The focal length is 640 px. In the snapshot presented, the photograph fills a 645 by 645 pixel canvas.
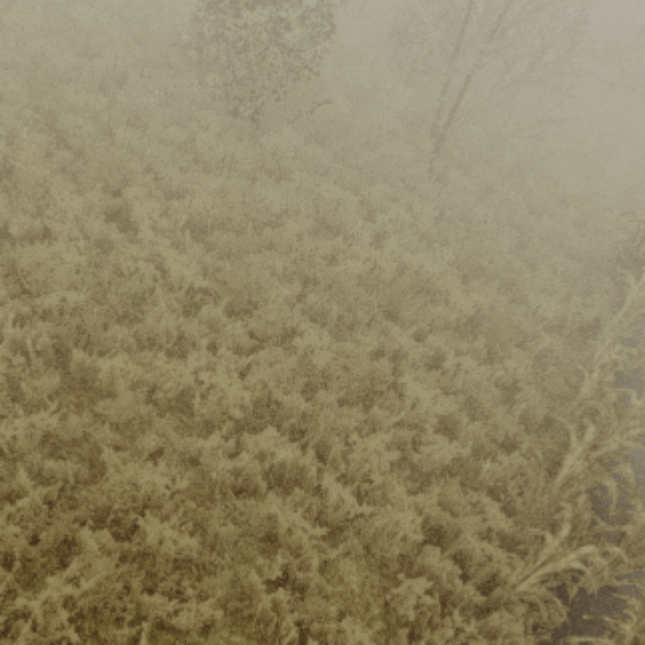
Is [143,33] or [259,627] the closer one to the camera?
[259,627]

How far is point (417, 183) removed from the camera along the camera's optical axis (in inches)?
478

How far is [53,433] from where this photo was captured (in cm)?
615

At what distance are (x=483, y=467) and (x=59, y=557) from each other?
4.57m

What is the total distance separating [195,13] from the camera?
1245 centimetres

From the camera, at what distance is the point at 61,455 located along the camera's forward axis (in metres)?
6.30

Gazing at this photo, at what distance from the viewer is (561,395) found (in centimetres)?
892

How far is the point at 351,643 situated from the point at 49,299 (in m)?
4.46

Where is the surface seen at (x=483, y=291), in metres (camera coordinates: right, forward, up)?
(2.56, 10.39, 0.56)

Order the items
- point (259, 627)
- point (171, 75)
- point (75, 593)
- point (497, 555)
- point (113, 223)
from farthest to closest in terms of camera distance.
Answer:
1. point (171, 75)
2. point (113, 223)
3. point (497, 555)
4. point (259, 627)
5. point (75, 593)

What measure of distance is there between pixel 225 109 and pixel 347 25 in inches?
292

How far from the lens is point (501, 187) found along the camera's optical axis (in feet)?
42.3

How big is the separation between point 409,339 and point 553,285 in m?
3.39

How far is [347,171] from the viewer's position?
11.6 m

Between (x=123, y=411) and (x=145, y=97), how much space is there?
660 centimetres

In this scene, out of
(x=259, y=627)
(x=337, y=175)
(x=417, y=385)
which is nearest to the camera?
(x=259, y=627)

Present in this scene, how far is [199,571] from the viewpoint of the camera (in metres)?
6.03

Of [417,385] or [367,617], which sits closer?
[367,617]

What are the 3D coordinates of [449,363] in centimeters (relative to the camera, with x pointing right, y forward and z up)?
(165, 858, -48)

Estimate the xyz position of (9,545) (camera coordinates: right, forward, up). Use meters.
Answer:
(-2.57, 5.34, -1.79)

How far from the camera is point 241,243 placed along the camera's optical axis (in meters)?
9.32

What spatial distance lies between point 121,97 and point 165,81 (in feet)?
4.78

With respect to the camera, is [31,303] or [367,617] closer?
[367,617]
